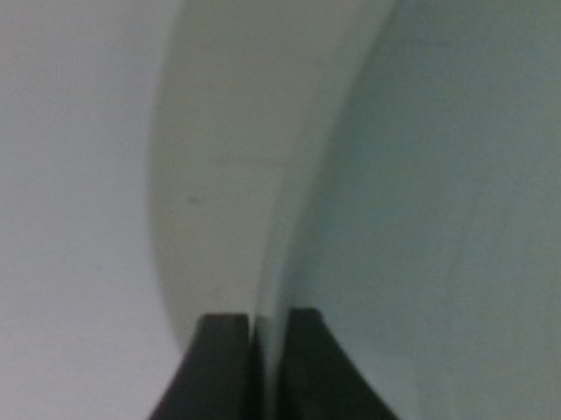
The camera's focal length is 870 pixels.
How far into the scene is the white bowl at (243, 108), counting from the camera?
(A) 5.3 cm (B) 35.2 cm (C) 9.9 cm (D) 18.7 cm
D
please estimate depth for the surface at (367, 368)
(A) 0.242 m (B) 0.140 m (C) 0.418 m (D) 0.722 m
B
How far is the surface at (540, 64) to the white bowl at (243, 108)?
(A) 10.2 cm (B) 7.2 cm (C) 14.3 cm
B
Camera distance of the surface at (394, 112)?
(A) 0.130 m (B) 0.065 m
A
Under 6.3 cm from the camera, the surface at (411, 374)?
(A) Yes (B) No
B
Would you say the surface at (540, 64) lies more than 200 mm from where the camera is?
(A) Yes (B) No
B
